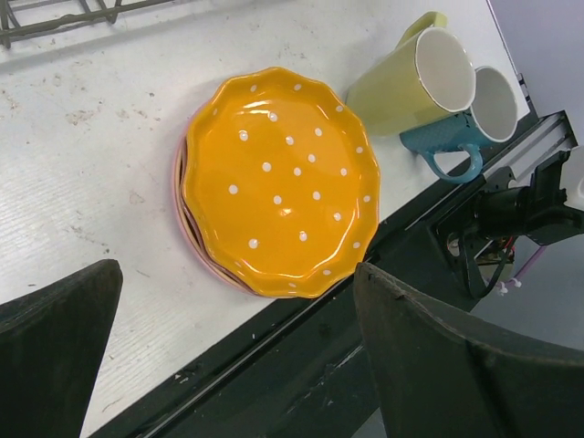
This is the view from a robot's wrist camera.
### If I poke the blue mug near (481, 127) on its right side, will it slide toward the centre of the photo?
yes

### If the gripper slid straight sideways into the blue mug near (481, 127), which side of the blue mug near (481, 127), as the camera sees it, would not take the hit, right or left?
right

